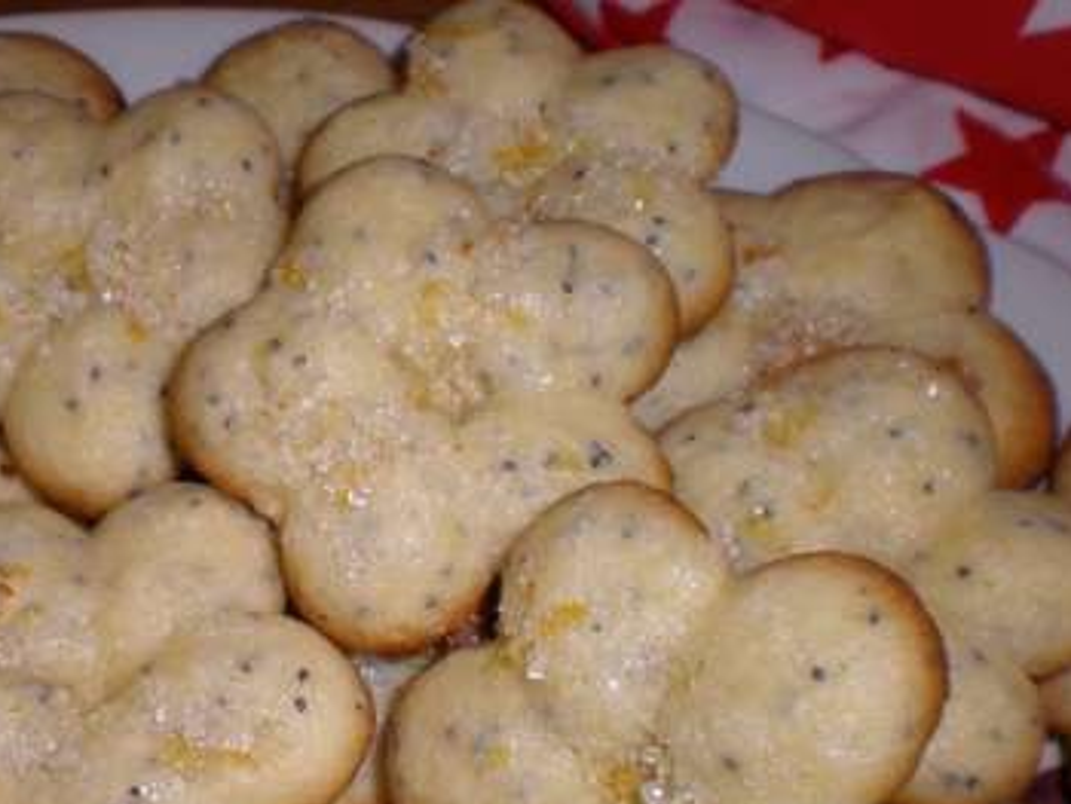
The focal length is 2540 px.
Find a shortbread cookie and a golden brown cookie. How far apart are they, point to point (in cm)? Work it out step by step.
Shortbread cookie: pixel (423, 392), depth ≈ 28.6 cm
Golden brown cookie: pixel (671, 735), depth ≈ 26.7 cm
Offset across the image ≈ 4.4 cm
Depth offset = 28.6 - 26.7 = 1.9 cm
Distance = √(offset across the image² + depth offset²) = √(4.4² + 1.9²) = 4.8 cm
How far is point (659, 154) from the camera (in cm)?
30.7
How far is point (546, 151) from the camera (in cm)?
31.1
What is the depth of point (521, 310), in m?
0.285
